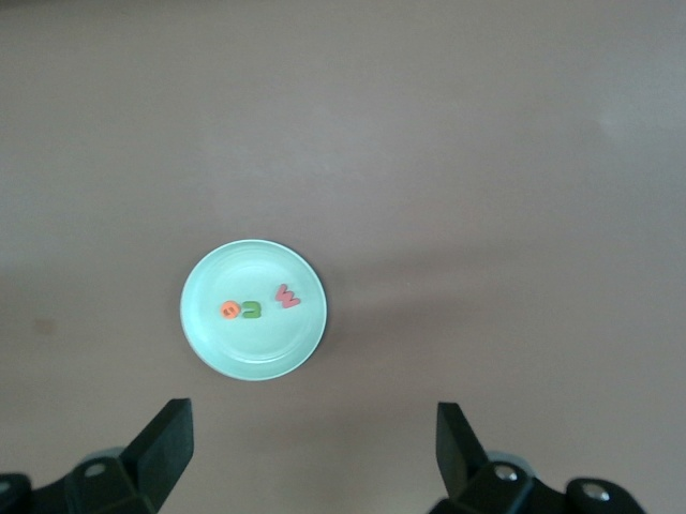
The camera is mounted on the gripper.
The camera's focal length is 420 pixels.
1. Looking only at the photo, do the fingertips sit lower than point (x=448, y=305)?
yes
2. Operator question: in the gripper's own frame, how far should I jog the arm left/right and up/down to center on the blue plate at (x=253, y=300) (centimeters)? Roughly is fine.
11 to the left; 5 down
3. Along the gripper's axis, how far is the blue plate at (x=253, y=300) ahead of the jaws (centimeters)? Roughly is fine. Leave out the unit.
42
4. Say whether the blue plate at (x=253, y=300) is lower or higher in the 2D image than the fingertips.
higher
